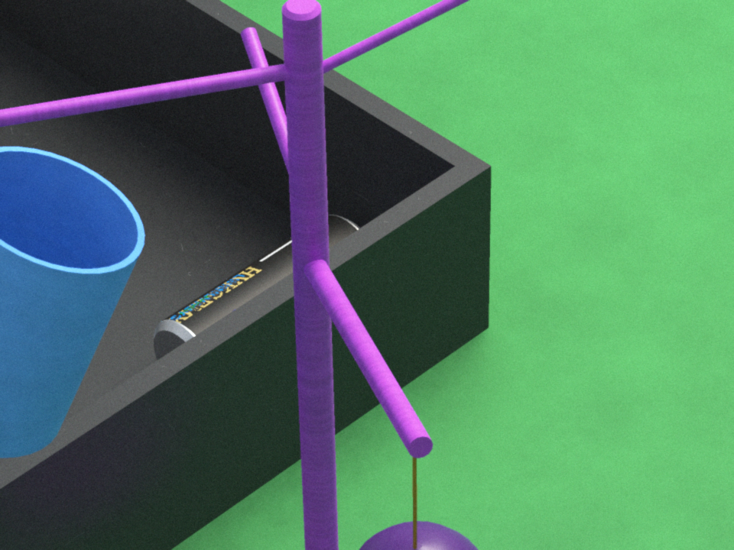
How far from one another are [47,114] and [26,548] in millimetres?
327

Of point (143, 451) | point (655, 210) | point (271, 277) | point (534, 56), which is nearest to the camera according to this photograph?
point (143, 451)

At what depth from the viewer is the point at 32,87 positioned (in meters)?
1.84

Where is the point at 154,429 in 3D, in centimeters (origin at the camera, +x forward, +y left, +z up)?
(148.1, 10.8, -7.9)

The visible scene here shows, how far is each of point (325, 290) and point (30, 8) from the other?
0.64 m

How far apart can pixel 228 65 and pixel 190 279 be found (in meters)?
0.13

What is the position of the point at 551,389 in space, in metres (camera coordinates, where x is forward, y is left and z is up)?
(1.632, -0.103, -0.064)

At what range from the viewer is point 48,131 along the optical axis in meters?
1.81

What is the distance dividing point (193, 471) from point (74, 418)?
0.326ft

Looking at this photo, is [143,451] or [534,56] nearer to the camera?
[143,451]

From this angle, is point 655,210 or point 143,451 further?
point 655,210

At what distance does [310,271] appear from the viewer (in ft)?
4.21

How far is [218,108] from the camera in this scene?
5.721 feet

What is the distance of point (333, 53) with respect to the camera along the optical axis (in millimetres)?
1868

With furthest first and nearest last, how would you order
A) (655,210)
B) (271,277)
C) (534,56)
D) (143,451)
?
1. (534,56)
2. (655,210)
3. (271,277)
4. (143,451)

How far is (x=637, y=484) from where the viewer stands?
1575 mm

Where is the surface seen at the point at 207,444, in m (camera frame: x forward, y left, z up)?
(1.522, 0.083, -0.088)

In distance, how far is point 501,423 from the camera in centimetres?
161.2

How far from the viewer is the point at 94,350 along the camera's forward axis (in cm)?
125.6

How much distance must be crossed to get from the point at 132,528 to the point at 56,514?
0.06m

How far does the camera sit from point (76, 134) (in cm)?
180.6

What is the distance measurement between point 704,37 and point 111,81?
382mm

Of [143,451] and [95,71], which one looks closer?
[143,451]
